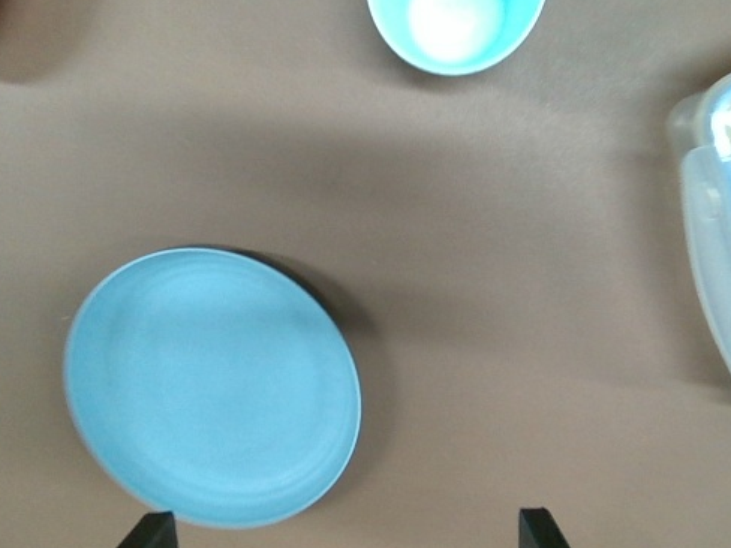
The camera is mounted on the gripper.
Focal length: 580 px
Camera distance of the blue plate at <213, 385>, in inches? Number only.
15.5

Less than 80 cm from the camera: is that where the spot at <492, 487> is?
yes

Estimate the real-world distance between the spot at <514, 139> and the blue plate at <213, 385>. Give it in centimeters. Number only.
25.1

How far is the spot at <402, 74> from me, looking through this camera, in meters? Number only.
0.336

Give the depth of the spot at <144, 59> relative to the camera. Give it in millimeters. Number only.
356

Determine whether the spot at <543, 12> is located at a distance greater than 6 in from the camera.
yes

